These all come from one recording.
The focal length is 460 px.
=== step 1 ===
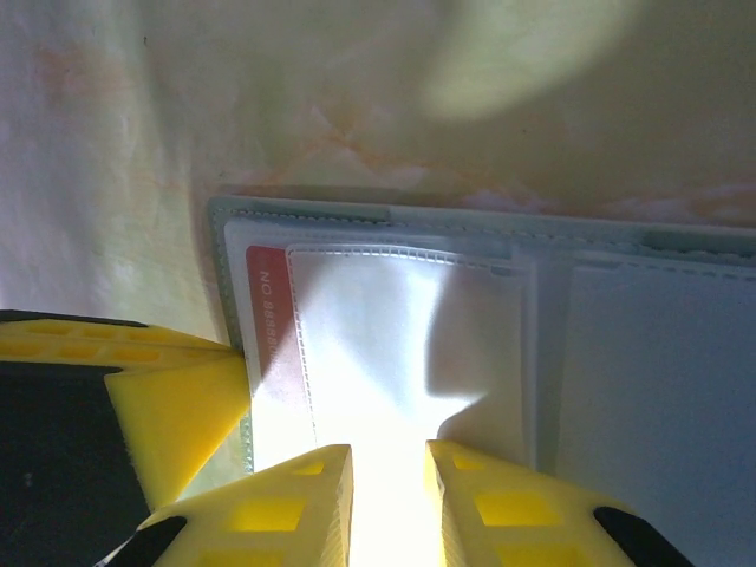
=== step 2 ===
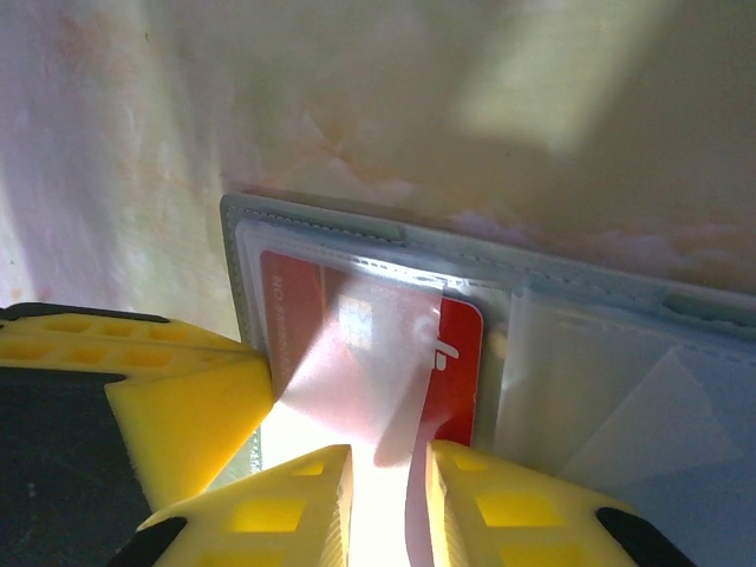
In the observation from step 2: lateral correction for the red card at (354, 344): left 7 mm
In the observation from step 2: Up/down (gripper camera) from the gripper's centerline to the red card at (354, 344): up
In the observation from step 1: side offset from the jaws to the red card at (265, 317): left 32 mm
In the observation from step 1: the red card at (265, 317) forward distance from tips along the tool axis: 37 mm
